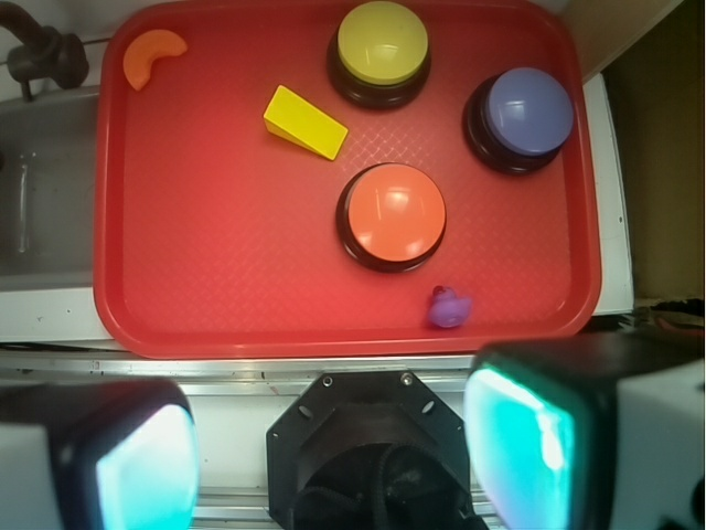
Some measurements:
Estimate depth: pixel (59, 224).
[A] 32 cm [B] 56 cm
[A] 32 cm
Taking depth into account, what's the distance between pixel (363, 222) and pixel (514, 204)?
[A] 24 cm [B] 14 cm [C] 44 cm
[B] 14 cm
What's the camera's distance to pixel (86, 329)?
[A] 31 cm [B] 308 cm [C] 66 cm [D] 142 cm
[A] 31 cm
I want to know how far pixel (289, 438) is from the camera.
[A] 28 cm [B] 7 cm [C] 14 cm [D] 3 cm
[A] 28 cm
How far from the camera would you say pixel (243, 453) is?
[A] 21 cm [B] 30 cm
[B] 30 cm
Calculate the distance from pixel (86, 329) to pixel (243, 453).
[A] 43 cm [B] 27 cm [C] 17 cm
[C] 17 cm
How far does pixel (363, 222) lie from the point of view of this shot?
[A] 27 cm [B] 43 cm [C] 17 cm [D] 67 cm
[A] 27 cm
